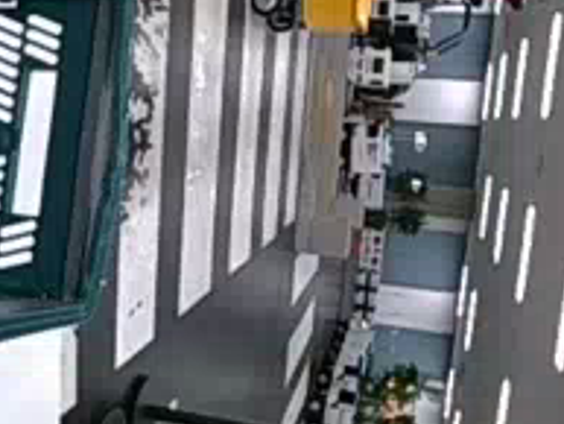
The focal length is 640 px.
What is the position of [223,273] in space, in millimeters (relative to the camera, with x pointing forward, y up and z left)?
(4054, -394, 382)

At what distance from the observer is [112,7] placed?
1.220 ft

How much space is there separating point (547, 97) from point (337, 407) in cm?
507.0

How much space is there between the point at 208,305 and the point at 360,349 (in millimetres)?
8246

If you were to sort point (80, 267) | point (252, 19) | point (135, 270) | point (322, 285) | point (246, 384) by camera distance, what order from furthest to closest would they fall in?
point (322, 285)
point (246, 384)
point (252, 19)
point (135, 270)
point (80, 267)

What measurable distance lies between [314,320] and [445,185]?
6214mm

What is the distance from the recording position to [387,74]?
361.65 inches

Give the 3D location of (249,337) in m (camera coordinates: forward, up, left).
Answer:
(5.048, -1.001, 0.266)

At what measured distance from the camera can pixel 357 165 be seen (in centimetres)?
915.8

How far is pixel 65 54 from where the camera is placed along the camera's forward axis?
0.364 m

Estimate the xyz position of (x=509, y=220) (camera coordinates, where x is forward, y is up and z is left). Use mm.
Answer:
(9816, -132, -3366)

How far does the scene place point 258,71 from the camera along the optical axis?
173.16 inches

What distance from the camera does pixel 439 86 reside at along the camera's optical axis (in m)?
13.914

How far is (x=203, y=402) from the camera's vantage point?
393.5cm

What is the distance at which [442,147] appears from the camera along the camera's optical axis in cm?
1398.0

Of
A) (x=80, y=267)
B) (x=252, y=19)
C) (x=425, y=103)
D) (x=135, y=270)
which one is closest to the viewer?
(x=80, y=267)

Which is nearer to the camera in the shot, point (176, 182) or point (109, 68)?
point (109, 68)

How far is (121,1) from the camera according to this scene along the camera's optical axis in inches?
14.43

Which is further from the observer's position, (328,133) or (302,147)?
(328,133)

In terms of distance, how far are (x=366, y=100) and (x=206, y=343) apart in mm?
7030

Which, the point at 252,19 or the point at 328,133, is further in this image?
the point at 328,133

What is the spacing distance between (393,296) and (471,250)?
2.115 metres

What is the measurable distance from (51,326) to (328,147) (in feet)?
24.265
